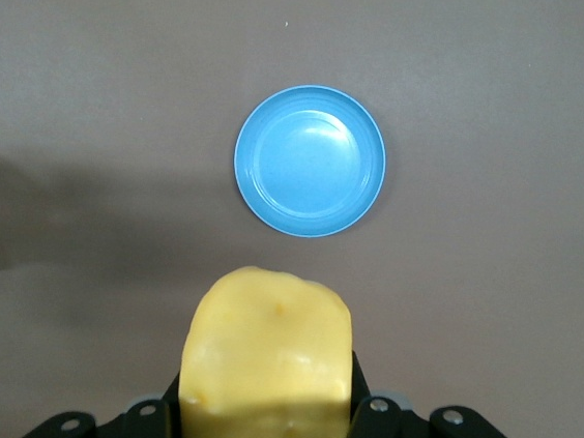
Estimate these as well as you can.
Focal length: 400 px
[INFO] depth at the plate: 539 millimeters
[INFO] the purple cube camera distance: Can't see any purple cube
